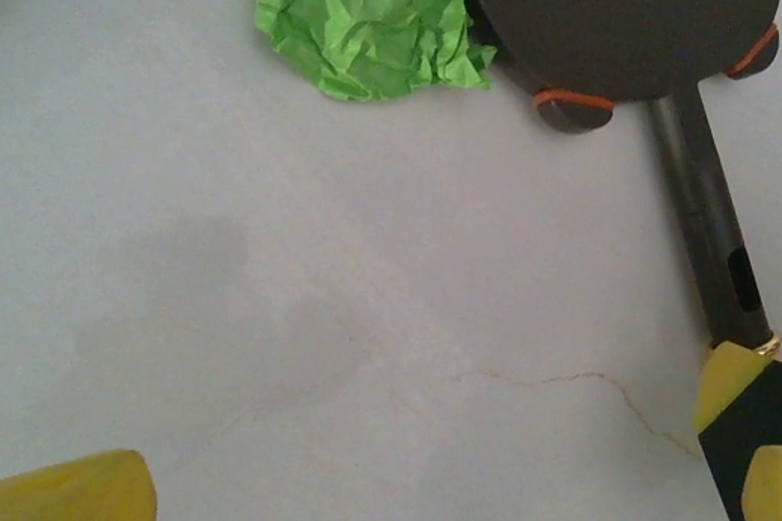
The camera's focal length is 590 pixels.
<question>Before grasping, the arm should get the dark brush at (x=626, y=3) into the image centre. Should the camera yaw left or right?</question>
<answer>Right</answer>
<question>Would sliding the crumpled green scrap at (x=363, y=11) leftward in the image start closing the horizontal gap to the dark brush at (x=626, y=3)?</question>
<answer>No</answer>
